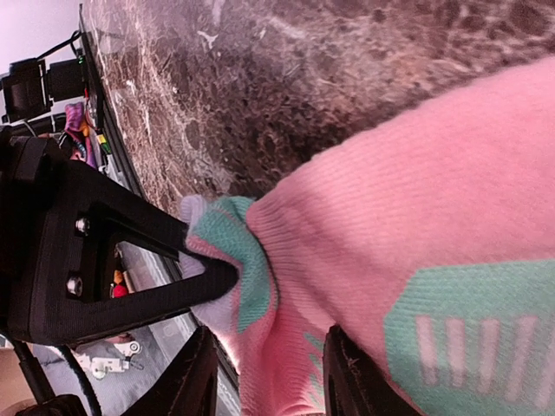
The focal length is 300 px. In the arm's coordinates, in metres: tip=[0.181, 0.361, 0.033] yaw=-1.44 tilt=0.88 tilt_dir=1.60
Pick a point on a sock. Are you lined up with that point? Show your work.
Sock: at (408, 217)
Going straight down, the gripper lands at: (297, 341)
Gap right in the image ≈ 0.029 m
Gap up in the image ≈ 0.059 m
Image right, in the arm's axes = (cos(yaw), sin(yaw)) = (cos(-1.44), sin(-1.44)) = (0.130, -0.991)
Image up, in the arm's axes = (-sin(yaw), cos(yaw)) = (0.991, 0.130)
Move = gap right × image right + gap up × image up = 0.029 × (0.130, -0.991) + 0.059 × (0.991, 0.130) = (0.062, -0.021) m
Target = tip + move = (0.181, 0.361) + (0.062, -0.021) = (0.243, 0.340) m
Distance to move = √(0.062² + (-0.021)²) = 0.065 m
Lined up (within 0.02 m)? 0.065 ≥ 0.02, so no
